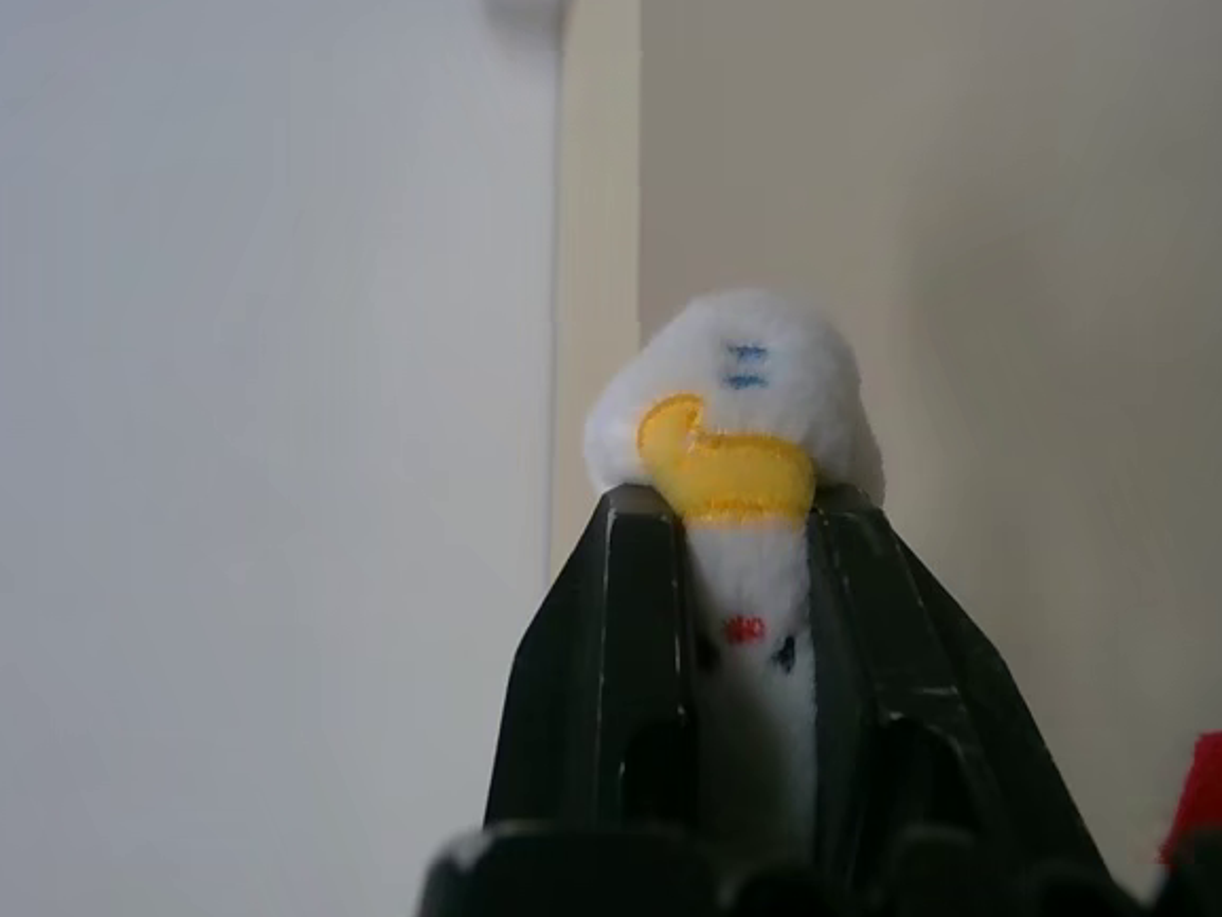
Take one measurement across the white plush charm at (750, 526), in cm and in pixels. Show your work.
Actual span ≈ 5.1 cm
Opposite edges: (693, 302), (815, 780)
Span in pixels = √((815 - 693)² + (780 - 302)²) = 493 px
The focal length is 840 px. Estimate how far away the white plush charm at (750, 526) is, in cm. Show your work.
Depth = focal length × actual span / span in pixels = 840 × 5.1 / 493 = 8.7 cm
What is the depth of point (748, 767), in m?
0.071
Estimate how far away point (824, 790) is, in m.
0.068
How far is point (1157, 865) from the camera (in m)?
0.106
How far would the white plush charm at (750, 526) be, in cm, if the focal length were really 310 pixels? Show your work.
Depth = focal length × actual span / span in pixels = 310 × 5.1 / 493 = 3.2 cm
